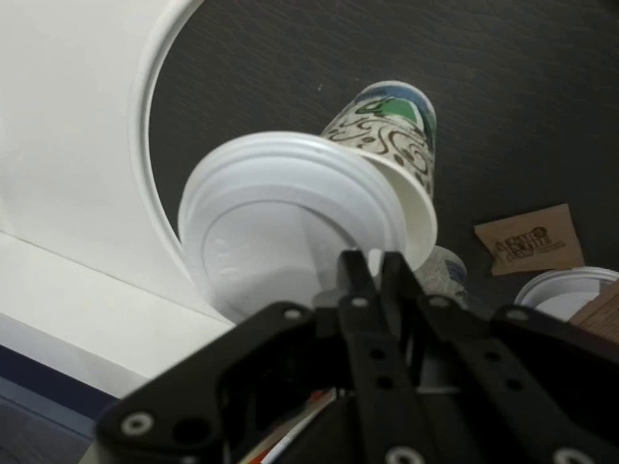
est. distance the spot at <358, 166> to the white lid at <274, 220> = 3.5 cm
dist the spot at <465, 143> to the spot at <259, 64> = 15.1 cm
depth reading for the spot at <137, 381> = 52.2 cm
